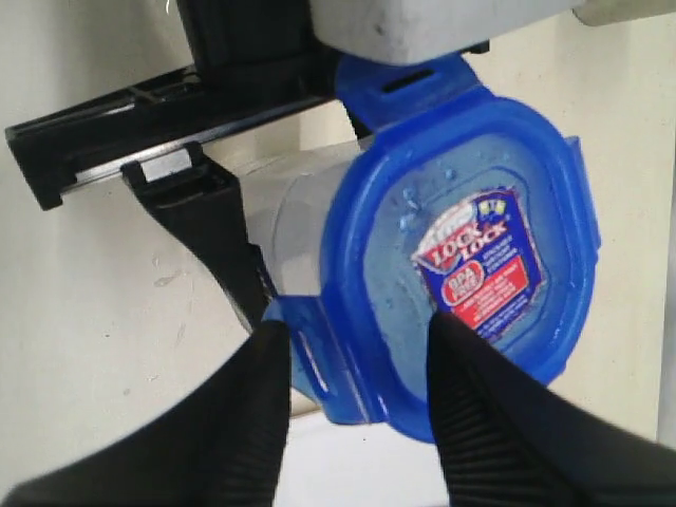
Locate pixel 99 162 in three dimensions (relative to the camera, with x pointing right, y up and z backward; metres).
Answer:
(-0.059, 0.017, -0.131)

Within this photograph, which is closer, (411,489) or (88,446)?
(88,446)

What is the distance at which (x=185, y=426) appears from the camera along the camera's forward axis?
71 mm

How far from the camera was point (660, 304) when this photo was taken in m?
0.454

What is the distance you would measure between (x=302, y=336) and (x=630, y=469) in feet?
0.263

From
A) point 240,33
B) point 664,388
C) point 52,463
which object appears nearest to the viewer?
point 240,33

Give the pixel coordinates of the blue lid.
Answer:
(465, 242)

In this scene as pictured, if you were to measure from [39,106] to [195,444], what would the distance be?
200 millimetres

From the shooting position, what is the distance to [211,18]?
127 mm

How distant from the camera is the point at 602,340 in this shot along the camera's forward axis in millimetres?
417

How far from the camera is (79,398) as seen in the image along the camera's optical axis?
9.29 inches

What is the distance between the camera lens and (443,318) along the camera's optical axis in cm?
11.1

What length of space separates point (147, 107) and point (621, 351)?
16.93 inches

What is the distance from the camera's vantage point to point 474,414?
0.261ft

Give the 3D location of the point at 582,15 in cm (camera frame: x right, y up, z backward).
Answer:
(17.4, 15.3, -37.3)

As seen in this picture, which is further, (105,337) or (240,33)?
(105,337)

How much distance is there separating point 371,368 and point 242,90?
0.259 ft

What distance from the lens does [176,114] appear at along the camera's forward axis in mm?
136
